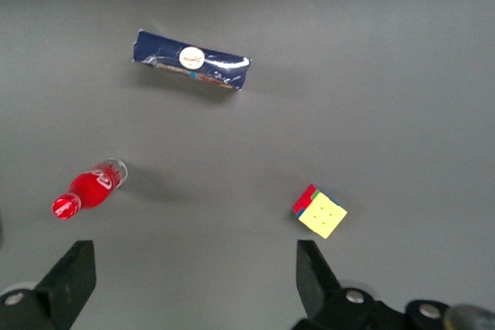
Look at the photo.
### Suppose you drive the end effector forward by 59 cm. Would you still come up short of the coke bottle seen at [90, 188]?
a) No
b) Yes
a

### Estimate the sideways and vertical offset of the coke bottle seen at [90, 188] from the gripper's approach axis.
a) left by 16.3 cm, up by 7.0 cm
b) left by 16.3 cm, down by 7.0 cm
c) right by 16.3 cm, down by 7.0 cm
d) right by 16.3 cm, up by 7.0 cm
b

